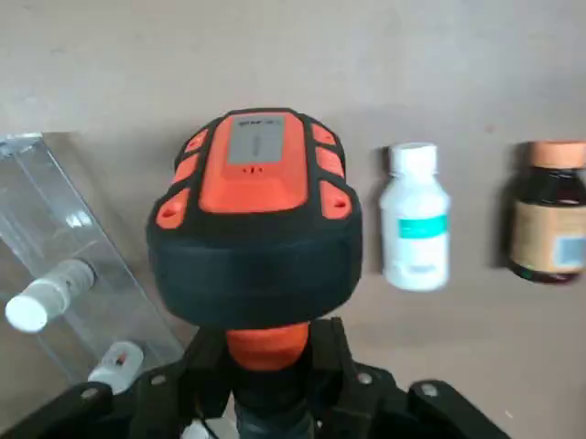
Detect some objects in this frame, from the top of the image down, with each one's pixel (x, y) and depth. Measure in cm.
- white bottle: [415, 208], 22.8 cm
- clear plastic box: [45, 222], 26.6 cm
- brown glass bottle: [548, 242], 24.0 cm
- white bottle: [48, 297], 23.7 cm
- white bottle: [120, 367], 28.3 cm

